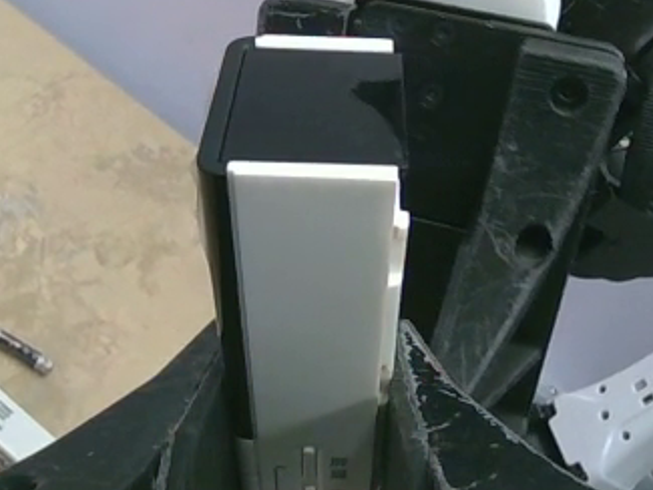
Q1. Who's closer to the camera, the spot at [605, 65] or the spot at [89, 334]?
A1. spot at [605, 65]

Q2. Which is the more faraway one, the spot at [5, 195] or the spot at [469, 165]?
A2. spot at [5, 195]

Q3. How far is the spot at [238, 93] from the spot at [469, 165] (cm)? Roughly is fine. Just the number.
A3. 10

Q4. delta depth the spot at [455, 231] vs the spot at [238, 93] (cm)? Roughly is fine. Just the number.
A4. 10

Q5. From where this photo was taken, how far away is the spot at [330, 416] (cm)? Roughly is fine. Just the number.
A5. 11

